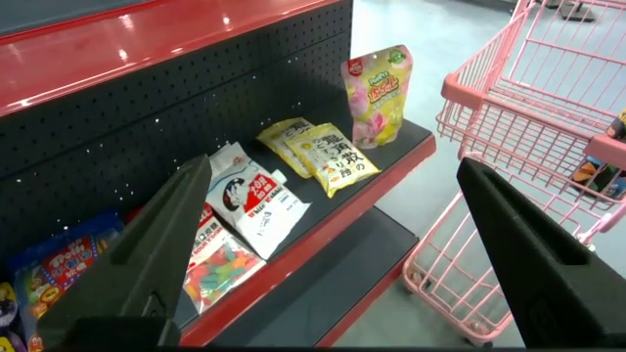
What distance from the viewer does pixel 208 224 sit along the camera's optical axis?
51.3 centimetres

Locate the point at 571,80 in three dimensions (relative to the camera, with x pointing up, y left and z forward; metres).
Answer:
(0.629, -1.578, 1.933)

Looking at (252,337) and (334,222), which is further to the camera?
(252,337)

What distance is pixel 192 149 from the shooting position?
0.633 meters

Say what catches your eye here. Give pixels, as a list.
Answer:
- cart (509, 116)

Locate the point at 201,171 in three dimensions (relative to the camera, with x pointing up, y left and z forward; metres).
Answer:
(0.004, 0.041, 0.118)

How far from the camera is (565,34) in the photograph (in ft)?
8.089

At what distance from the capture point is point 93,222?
544 millimetres

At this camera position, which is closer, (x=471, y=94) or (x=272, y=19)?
(x=272, y=19)

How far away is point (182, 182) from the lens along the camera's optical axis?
110 mm

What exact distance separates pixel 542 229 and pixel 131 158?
605 millimetres

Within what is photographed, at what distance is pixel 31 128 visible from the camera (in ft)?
1.440

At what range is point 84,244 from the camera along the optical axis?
1.673 ft

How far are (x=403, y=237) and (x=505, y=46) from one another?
544mm

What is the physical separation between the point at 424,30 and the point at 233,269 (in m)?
2.542

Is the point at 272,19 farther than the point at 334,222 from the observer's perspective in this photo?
No

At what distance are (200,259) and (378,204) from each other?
2.494 feet

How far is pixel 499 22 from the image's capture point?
2.505 metres
